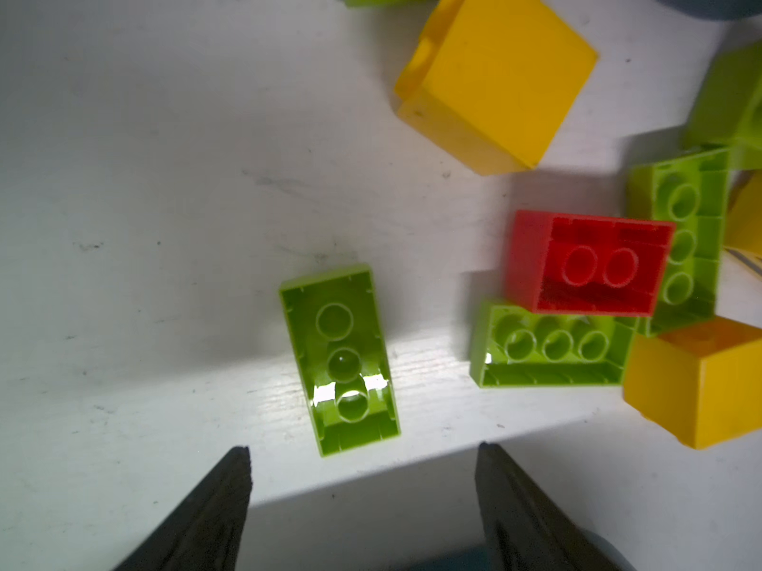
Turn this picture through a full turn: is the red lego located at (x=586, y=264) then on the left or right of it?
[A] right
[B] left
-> [A]
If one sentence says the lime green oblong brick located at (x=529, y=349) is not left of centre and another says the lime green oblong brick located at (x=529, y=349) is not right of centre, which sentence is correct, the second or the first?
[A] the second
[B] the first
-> [B]
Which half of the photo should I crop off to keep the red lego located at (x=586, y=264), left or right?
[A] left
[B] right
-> [A]
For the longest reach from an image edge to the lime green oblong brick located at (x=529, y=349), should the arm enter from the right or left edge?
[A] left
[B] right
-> [A]
